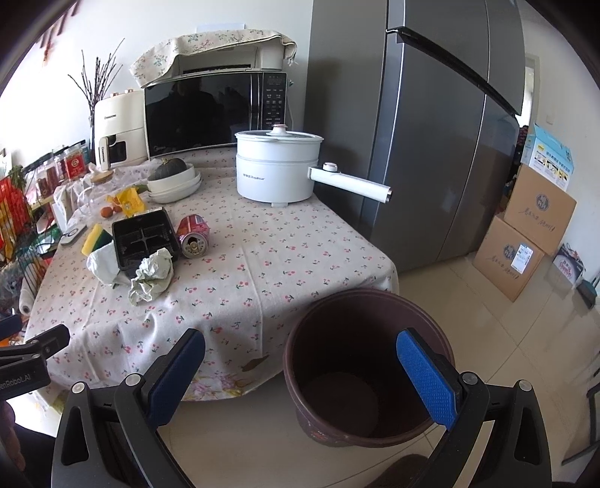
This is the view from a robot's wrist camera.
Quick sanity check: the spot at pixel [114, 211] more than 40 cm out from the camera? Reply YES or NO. YES
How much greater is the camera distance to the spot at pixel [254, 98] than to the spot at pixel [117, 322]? Close to 31.5 cm.
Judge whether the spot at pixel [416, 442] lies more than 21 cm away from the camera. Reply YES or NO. YES
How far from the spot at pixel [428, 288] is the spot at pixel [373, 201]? Best guess: 45.3 cm.
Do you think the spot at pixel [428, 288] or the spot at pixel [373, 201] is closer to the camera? the spot at pixel [373, 201]
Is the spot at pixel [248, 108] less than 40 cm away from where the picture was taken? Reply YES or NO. NO
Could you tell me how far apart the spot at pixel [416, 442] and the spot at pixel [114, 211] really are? Best guess: 103.5 cm.
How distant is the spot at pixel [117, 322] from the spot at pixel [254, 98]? Approximately 67.4 cm.
